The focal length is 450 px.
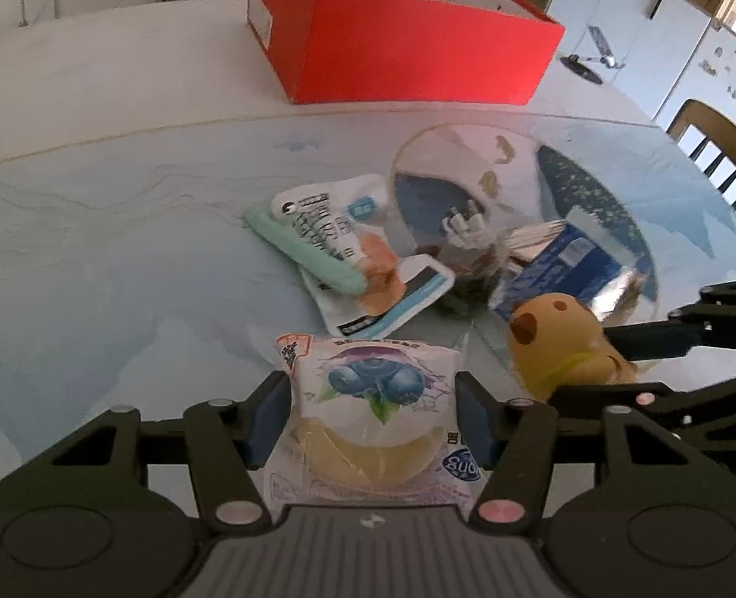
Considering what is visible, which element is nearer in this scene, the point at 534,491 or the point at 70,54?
the point at 534,491

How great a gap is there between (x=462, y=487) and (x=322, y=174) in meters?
0.241

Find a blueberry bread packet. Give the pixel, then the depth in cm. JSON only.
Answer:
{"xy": [368, 413], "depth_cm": 12.8}

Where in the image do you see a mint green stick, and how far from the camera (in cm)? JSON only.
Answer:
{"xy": [303, 248], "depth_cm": 24.4}

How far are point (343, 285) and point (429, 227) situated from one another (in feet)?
0.308

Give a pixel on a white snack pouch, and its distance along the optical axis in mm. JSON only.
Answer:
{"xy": [351, 246], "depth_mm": 244}

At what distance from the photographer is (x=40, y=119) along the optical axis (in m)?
0.277

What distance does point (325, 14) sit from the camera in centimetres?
28.3

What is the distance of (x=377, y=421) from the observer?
0.416 feet

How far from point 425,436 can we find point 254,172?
0.229 m

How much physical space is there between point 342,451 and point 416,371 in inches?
1.31

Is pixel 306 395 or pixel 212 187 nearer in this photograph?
pixel 306 395

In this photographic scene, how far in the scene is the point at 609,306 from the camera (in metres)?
0.250

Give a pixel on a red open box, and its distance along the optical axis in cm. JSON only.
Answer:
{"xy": [392, 42], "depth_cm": 32.5}

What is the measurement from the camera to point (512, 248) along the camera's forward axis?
27.4cm

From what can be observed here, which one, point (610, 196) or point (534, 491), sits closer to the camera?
point (534, 491)

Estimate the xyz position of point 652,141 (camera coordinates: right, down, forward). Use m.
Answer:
(0.412, -0.222, 0.523)

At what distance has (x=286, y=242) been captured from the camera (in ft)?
0.818

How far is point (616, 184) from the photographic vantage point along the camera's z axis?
16.04 inches

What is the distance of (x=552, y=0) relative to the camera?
2.116 m

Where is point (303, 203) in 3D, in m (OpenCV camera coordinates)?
(-0.039, -0.058, 0.265)
